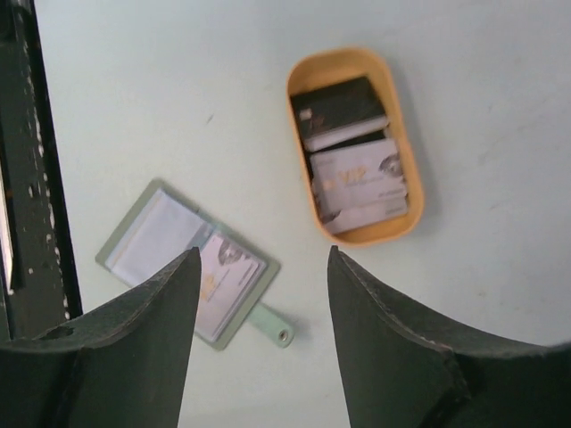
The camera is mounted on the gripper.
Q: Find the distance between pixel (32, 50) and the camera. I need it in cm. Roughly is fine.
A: Around 42 centimeters
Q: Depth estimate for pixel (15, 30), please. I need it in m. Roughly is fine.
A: Around 0.41 meters
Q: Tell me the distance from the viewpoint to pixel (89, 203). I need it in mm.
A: Around 394 millimeters
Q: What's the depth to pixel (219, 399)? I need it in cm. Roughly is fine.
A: Around 37 centimeters
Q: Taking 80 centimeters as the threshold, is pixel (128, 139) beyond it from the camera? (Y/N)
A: N
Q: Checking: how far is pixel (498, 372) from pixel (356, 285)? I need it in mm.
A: Around 62 millimeters
